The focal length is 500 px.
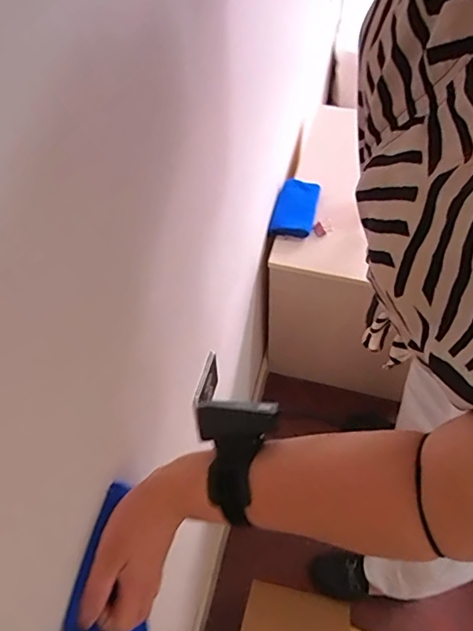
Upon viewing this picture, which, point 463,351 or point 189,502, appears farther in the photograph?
point 189,502

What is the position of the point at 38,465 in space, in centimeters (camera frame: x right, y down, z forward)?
(-19.1, 14.4, 48.1)

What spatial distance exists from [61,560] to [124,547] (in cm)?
12.1

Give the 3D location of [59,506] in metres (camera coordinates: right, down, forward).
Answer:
(-0.177, 0.191, 0.501)

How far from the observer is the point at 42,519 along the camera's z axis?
0.48 meters

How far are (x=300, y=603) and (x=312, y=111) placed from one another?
4.988 feet

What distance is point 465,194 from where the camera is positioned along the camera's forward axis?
243mm

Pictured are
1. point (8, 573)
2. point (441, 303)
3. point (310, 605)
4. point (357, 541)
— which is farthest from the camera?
point (310, 605)

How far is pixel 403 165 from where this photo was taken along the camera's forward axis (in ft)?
0.93

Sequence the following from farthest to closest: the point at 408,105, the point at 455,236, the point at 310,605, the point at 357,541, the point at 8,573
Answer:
the point at 310,605 → the point at 8,573 → the point at 357,541 → the point at 408,105 → the point at 455,236

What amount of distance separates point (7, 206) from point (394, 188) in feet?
0.99

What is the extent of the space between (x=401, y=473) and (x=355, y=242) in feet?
2.47

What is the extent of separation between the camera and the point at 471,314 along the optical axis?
0.836 feet

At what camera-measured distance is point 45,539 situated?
0.49m

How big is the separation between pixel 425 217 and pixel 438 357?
0.08m

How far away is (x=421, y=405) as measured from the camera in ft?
3.43

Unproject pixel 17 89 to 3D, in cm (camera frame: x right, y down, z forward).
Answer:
(-16.4, -16.9, 37.4)

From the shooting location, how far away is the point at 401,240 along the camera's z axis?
28.9cm

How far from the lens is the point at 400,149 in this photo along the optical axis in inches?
11.84

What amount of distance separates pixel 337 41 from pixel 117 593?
1.75 metres

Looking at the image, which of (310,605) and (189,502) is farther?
(310,605)

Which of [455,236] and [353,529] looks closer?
[455,236]

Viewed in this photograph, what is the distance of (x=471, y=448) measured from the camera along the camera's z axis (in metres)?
0.31
